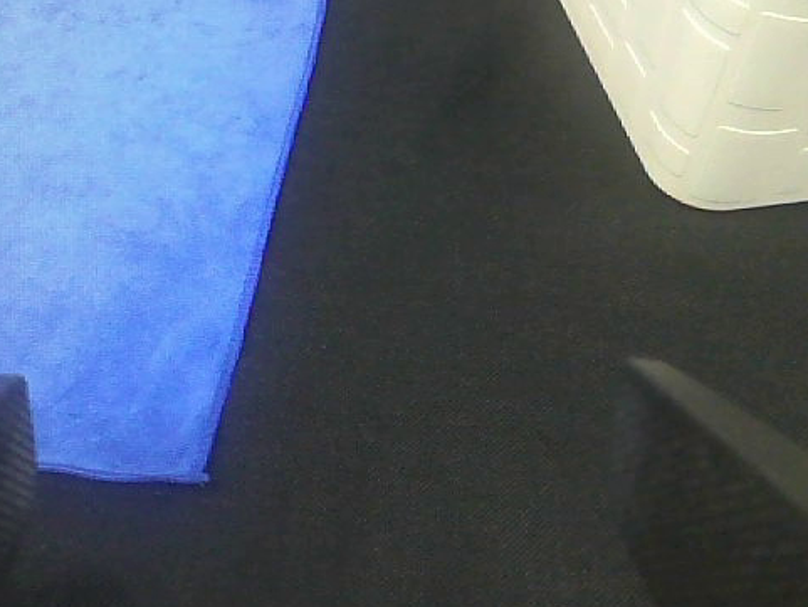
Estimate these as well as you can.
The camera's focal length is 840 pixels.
What is the depth gap between the gripper fingertips and the bin at <699, 22>, along the approach direction only? roughly 282 millimetres
Checking alignment with the towel at <62, 121>: does the arm go left or right? left
How far away along the pointing direction is the towel at <62, 121> from the gripper fingertips? roughly 405 millimetres
How far do I shift left or right to line up with the bin at <699, 22>? 180 millimetres right
